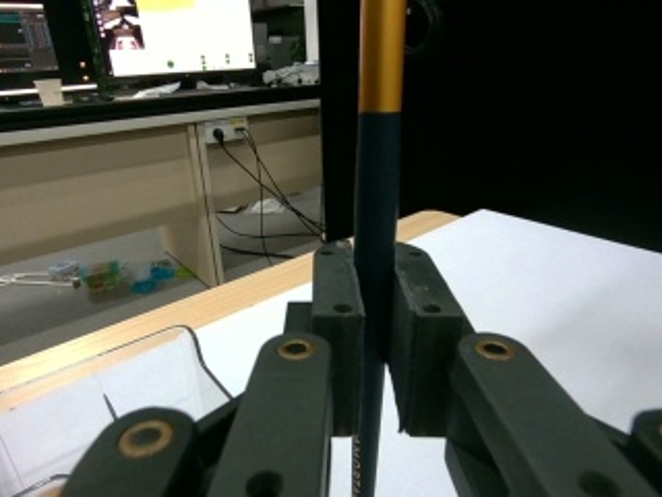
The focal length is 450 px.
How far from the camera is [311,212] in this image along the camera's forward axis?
205.6 cm

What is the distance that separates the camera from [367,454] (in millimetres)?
96

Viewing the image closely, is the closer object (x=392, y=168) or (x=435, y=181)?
(x=392, y=168)

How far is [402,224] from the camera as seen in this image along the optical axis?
2.235 feet

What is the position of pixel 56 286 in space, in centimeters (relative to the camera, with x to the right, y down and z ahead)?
(-122.9, 17.1, 200.3)

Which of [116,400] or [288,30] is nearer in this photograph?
[116,400]

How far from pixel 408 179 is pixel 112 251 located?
153.4 centimetres

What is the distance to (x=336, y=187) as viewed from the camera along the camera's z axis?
157.8 centimetres

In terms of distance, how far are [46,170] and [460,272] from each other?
1371 mm

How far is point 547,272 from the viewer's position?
1.580 ft

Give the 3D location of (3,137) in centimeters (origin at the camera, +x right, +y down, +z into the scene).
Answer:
(-78.5, -26.5, 106.6)

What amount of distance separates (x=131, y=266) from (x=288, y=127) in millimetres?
961

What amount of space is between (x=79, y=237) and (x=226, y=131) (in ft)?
2.030

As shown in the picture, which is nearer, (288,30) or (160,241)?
(160,241)

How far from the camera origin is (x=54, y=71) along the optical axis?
1626mm

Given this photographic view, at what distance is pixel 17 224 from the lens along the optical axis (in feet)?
4.516

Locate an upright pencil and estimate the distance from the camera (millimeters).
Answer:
(375, 208), 74 millimeters

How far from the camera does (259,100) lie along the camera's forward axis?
1344 mm
